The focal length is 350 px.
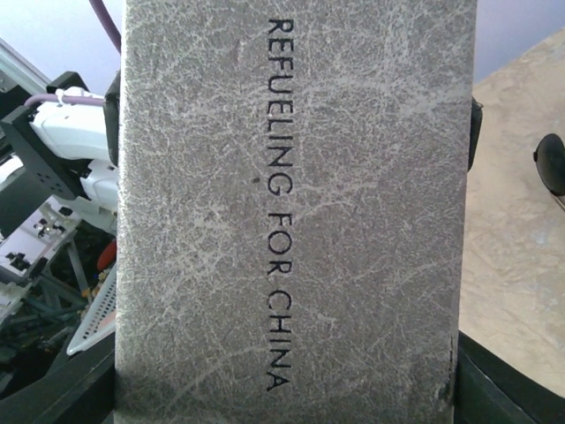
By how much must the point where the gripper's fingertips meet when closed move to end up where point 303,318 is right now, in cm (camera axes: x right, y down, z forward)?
(0.3, -1.2, -2.7)

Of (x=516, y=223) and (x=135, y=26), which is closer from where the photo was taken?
(x=135, y=26)

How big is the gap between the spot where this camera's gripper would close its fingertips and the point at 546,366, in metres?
0.274

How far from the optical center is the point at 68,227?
3107 millimetres

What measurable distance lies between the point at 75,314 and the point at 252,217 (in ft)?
10.948

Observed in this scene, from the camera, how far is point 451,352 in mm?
68

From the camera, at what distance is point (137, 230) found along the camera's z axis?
6.9 cm

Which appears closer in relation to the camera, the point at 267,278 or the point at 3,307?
the point at 267,278

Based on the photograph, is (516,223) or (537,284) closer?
(537,284)

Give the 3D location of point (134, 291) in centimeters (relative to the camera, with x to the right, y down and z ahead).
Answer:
(-3.0, 1.6, 6.9)

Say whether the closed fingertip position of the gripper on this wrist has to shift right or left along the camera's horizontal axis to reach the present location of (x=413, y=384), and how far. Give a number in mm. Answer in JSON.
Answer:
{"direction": "right", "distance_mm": 25}

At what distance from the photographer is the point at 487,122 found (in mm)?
478

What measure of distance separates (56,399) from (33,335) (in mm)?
3381

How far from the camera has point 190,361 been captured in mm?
69

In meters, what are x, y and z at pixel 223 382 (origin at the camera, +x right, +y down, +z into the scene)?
(-0.012, 0.035, 0.069)

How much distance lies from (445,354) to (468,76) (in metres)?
0.056

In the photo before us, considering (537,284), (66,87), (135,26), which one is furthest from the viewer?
(66,87)

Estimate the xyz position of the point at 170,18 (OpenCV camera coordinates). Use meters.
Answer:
(-0.022, -0.038, 0.068)

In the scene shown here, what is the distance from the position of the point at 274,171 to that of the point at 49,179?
413 millimetres

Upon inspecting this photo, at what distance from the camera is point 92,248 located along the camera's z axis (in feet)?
10.343

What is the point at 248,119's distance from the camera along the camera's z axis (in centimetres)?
7.0

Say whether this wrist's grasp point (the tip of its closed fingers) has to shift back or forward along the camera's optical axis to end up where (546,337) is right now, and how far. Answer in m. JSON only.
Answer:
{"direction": "forward", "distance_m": 0.177}

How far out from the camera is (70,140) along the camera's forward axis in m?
0.335

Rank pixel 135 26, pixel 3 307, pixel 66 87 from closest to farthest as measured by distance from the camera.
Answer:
pixel 135 26 < pixel 66 87 < pixel 3 307

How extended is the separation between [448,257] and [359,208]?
0.067 feet

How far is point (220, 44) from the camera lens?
70mm

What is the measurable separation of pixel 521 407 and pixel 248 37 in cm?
8.0
